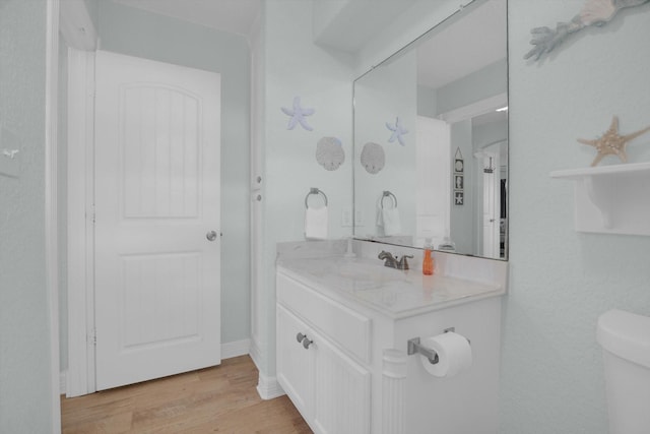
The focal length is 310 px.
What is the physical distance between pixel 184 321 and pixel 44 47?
168 centimetres

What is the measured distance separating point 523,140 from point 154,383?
2455 mm

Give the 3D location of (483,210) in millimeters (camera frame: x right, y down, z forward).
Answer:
(663, -25, 1291)

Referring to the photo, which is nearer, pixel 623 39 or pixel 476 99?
pixel 623 39

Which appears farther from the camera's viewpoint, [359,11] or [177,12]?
[177,12]

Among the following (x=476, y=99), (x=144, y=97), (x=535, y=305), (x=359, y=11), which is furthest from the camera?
(x=144, y=97)

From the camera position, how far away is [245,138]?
7.97ft

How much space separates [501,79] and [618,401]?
3.51 feet

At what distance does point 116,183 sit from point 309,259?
4.26ft

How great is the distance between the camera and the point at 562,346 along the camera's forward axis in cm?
102

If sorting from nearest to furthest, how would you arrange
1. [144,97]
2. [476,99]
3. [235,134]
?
[476,99] → [144,97] → [235,134]

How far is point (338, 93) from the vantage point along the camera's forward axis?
203 cm

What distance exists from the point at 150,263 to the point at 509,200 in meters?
2.07

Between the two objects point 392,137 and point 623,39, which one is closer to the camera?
point 623,39

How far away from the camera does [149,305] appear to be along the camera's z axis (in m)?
2.03

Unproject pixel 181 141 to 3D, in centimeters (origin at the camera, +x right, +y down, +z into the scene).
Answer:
(-98, -51, 211)

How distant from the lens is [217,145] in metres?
2.21

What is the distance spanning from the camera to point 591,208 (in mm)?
925

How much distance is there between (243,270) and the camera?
2.44 metres

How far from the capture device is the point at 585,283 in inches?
37.8

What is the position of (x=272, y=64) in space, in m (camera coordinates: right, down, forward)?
(-0.31, -0.90, 1.82)

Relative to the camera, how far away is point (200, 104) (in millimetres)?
2156

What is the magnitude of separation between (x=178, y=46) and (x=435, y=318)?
243 centimetres
